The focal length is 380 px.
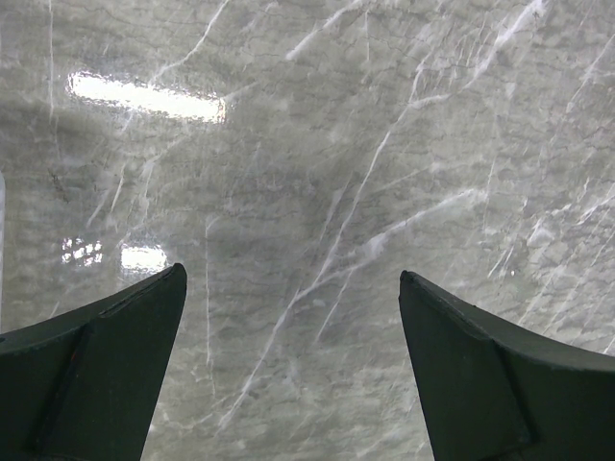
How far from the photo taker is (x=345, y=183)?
0.243 m

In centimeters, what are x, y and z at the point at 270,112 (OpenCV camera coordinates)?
(-2.1, -7.1, 22.3)

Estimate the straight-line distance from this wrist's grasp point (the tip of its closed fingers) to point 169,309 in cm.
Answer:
4.7

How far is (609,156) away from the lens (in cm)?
28.9

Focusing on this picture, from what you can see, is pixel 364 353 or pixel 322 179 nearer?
pixel 322 179

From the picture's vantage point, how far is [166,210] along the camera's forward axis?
0.221 metres

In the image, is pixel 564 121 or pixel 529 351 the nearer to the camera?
pixel 529 351

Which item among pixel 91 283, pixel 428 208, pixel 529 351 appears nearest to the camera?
pixel 529 351

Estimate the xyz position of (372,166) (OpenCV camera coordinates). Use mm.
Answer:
(43, -43, 245)

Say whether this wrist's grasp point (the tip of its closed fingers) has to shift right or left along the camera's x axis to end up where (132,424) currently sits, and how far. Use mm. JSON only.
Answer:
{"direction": "left", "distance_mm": 44}

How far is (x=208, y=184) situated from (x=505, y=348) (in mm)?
186

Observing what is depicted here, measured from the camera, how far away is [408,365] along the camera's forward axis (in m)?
0.287

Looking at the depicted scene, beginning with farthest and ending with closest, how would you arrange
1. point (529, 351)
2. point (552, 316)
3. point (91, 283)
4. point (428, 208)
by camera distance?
1. point (552, 316)
2. point (428, 208)
3. point (91, 283)
4. point (529, 351)

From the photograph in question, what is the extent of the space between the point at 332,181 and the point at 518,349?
0.584 ft

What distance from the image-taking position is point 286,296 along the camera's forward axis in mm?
251

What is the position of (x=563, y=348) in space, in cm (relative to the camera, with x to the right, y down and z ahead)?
(5.3, 2.4, 7.6)

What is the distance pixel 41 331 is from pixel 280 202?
164 millimetres

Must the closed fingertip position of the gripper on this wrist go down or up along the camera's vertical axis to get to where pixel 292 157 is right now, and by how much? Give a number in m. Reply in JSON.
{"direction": "up", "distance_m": 0.064}

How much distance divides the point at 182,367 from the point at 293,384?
0.256ft

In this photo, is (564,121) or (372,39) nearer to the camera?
(372,39)

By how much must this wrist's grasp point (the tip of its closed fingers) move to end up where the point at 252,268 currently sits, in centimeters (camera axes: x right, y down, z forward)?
(-2.9, 0.5, 9.2)

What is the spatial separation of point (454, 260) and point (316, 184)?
0.394 feet

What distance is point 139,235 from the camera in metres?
0.220

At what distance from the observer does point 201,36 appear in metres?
0.205

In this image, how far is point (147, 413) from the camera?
11.7 centimetres

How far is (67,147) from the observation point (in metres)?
0.202

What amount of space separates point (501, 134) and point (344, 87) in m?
0.120
